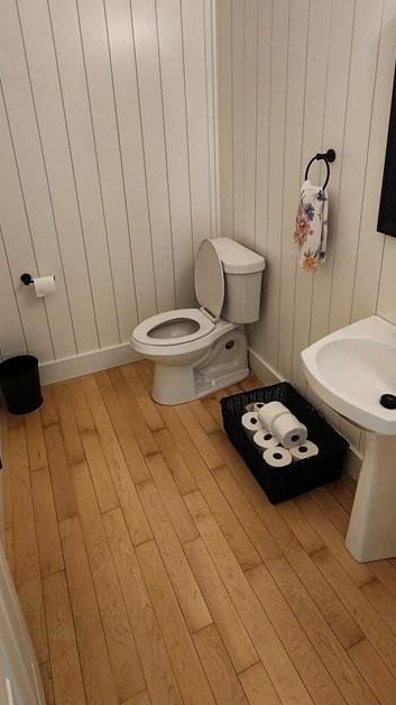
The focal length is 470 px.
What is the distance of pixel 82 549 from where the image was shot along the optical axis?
6.32 feet

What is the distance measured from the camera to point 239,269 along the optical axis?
229cm

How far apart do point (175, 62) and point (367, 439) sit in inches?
79.6

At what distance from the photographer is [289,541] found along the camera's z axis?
6.18ft

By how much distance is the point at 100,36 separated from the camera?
2083mm

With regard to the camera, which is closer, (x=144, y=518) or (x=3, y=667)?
(x=3, y=667)

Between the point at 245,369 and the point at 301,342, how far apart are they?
587 millimetres

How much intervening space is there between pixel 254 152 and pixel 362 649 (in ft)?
6.53

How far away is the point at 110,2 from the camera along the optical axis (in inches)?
79.8

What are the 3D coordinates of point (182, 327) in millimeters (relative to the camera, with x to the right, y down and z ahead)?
(-83, -158, 2683)

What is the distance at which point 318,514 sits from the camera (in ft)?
6.47

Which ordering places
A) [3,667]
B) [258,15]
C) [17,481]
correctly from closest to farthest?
1. [3,667]
2. [258,15]
3. [17,481]

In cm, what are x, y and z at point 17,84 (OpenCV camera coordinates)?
(-83, -123, 206)

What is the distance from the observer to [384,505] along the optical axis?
1674 millimetres

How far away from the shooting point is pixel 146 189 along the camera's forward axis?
2.52 m

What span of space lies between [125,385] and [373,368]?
1.55 meters

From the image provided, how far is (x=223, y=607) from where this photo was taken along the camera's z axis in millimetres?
1696

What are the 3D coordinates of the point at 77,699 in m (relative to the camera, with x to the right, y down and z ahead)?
(-0.33, 0.95, 1.52)

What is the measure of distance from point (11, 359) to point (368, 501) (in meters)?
1.91

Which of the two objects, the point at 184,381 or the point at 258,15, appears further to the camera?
the point at 184,381

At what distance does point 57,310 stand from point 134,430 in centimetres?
79

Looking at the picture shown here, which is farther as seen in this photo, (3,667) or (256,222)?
(256,222)

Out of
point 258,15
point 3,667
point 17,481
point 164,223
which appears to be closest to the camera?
point 3,667
